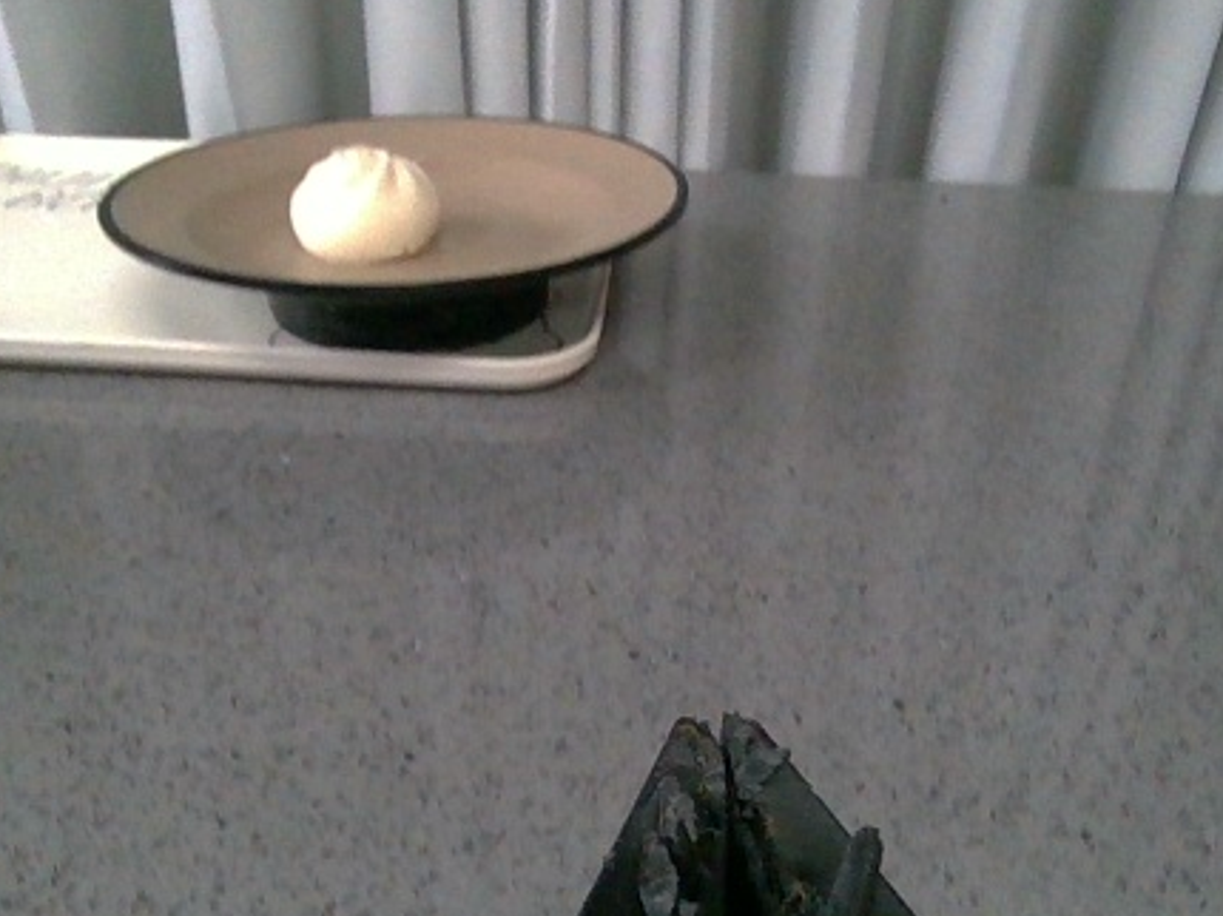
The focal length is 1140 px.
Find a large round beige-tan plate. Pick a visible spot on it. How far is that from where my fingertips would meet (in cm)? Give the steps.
Where the fingertips would meet: at (687, 749), depth ~ 10.0 cm
Large round beige-tan plate: at (536, 197), depth ~ 50.8 cm
Forward = object depth - fingertip depth = 50.8 - 10.0 = 40.8 cm
Right of the fingertips ~ -3.6 cm
Down from the fingertips ~ -15.6 cm
Distance = sqrt(forward**2 + right**2 + down**2) = sqrt(40.8**2 + (-3.6)**2 + (-15.6)**2) = 43.8 cm
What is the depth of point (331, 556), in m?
0.32
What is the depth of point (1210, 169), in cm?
65.0
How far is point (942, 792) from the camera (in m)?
0.24
